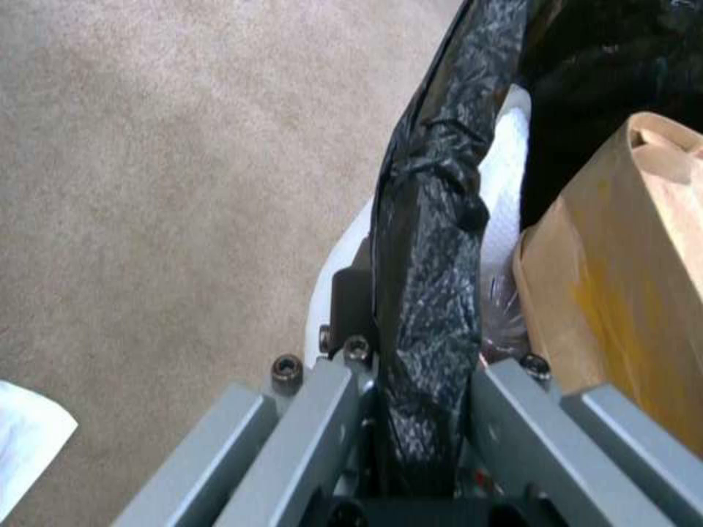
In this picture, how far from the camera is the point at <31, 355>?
40.0 cm
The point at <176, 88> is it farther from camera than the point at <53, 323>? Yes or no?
yes
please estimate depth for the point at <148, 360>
45.4 cm
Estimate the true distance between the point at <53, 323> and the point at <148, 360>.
10.7 cm
